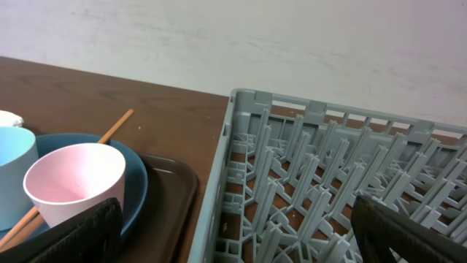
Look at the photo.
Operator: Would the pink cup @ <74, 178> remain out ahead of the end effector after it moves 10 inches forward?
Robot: Nope.
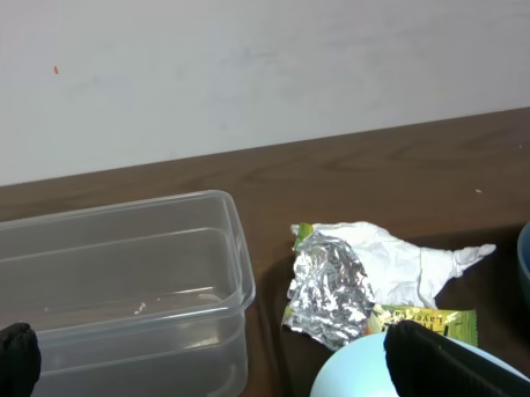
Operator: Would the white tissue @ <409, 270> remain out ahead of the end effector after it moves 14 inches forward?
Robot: Nope.
